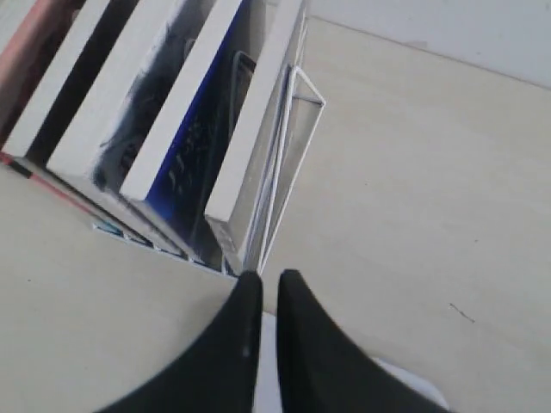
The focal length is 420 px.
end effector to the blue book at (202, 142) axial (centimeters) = 12.4
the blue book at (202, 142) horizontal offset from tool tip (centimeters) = left 3.7
